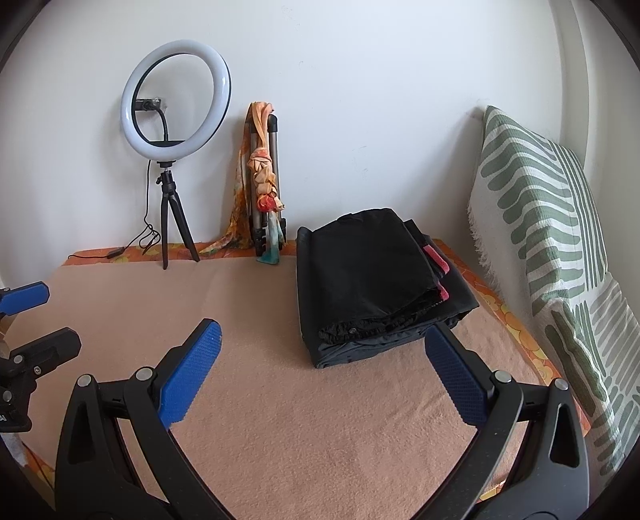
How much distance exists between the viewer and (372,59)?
41.6cm

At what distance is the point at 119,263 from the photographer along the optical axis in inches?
18.71

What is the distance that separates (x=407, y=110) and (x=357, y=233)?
33.7cm

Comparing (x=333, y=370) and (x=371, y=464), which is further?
(x=333, y=370)

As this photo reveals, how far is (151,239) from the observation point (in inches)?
21.85

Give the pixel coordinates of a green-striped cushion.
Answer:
[540, 220]

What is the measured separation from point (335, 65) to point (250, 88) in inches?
7.43

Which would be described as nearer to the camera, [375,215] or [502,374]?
[502,374]

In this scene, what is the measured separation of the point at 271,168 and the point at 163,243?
0.28 metres

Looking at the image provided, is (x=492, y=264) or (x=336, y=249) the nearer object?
(x=336, y=249)

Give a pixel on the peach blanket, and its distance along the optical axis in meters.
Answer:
[280, 400], 0.253 meters

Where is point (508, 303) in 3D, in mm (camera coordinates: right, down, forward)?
(410, 108, 417)

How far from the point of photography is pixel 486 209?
49.1cm

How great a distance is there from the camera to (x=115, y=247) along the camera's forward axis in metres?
0.55

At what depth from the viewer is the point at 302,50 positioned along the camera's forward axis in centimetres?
39.5

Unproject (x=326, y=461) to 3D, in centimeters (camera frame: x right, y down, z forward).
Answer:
(0.6, 21.2, 18.8)

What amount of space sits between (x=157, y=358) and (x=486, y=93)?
92.1 centimetres

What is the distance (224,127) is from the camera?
461 mm

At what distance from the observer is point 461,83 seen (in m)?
0.45
